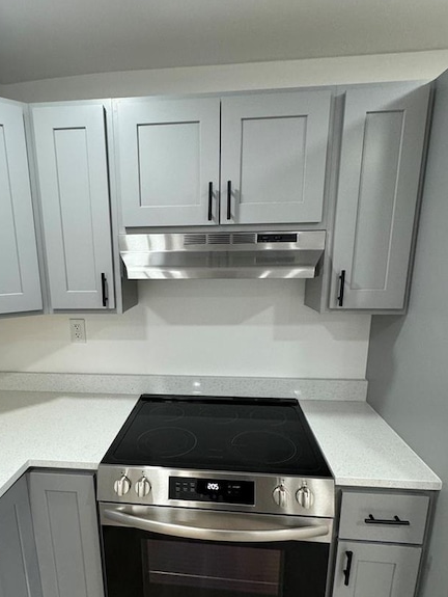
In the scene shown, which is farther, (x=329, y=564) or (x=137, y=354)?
(x=137, y=354)

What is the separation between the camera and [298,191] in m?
1.47

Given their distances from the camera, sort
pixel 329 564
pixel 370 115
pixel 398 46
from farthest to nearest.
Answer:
pixel 398 46, pixel 370 115, pixel 329 564

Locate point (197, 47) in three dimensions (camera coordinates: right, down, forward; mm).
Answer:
(-126, -1016, 1623)

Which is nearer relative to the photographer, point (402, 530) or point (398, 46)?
point (402, 530)

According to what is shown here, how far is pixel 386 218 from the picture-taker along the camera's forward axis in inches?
58.9

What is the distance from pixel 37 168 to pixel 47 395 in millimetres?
1137

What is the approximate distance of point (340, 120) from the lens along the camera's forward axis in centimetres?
147

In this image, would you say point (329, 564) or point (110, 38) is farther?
point (110, 38)

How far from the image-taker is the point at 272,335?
185 centimetres

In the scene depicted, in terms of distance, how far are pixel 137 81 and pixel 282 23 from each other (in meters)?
0.68

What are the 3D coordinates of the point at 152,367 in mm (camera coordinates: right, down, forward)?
(-391, 379, 1873)

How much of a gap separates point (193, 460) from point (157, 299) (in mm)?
847

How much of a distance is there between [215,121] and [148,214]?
42 cm

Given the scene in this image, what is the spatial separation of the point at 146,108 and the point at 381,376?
1.50 meters

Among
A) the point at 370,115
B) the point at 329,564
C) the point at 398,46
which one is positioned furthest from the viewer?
the point at 398,46

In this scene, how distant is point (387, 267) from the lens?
4.96 feet

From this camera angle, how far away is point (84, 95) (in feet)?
5.87

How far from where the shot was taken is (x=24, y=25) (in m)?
1.39

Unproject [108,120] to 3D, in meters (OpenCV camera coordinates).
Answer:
(-0.47, -0.68, 1.47)

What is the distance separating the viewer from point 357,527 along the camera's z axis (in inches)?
49.1

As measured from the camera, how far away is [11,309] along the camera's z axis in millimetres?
1426

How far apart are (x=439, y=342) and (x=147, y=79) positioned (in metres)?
1.66
